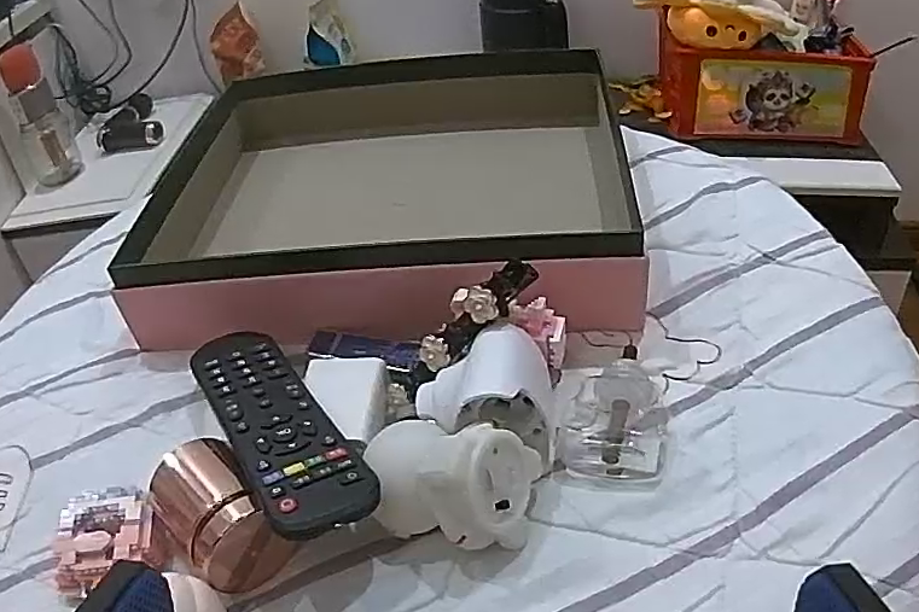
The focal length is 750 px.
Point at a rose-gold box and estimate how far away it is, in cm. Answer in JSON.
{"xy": [342, 194], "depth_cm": 48.3}
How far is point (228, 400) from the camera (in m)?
0.322
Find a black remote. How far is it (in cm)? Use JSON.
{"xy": [314, 483], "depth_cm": 27.5}
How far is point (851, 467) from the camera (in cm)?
29.9
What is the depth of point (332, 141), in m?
0.539
